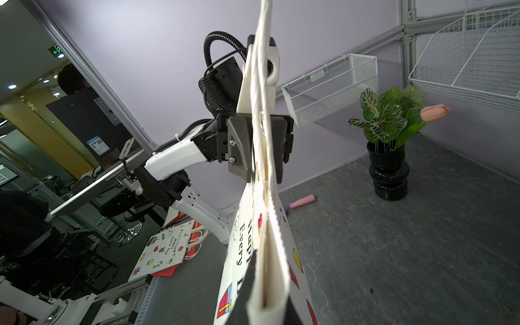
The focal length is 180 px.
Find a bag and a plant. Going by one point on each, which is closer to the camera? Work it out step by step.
Bag: pixel (260, 293), depth ≈ 5.8 cm
Plant: pixel (394, 121), depth ≈ 44.3 cm
Compare the depths: 5.8 < 44.3
Closer: bag
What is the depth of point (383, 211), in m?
0.56
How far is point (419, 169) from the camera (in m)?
0.62
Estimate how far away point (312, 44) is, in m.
0.62
